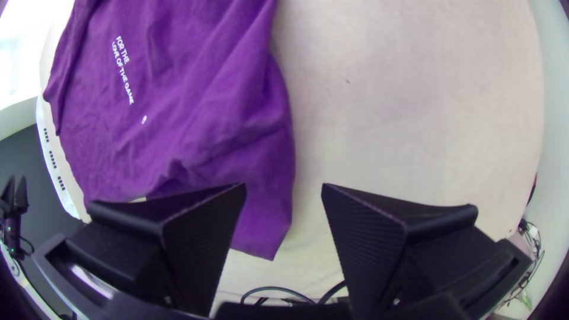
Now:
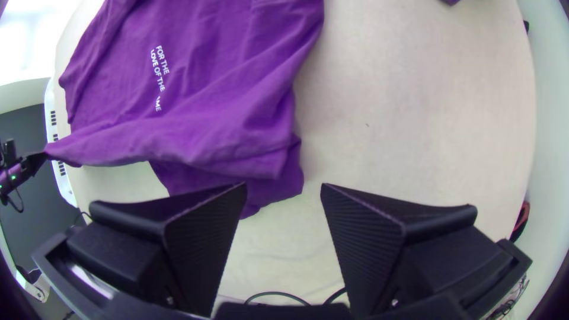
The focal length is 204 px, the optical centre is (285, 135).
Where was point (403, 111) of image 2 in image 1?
[391, 61]
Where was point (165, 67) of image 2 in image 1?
[125, 56]
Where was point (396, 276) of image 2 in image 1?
on the gripper
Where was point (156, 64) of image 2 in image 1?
[117, 55]
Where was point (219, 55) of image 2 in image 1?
[173, 31]
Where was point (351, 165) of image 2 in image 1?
[335, 133]
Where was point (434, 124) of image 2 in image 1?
[431, 76]
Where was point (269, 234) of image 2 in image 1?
hidden
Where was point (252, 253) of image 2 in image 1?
hidden
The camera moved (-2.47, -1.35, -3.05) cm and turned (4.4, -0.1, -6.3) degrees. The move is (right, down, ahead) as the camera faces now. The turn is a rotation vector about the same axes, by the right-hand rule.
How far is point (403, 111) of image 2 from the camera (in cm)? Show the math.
In image 1: (391, 61)
Lens distortion: too large to triangulate
Estimated depth ≈ 16.3 cm
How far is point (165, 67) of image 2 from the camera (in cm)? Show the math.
In image 1: (125, 56)
Lens distortion: too large to triangulate
Estimated depth ≈ 19.4 cm
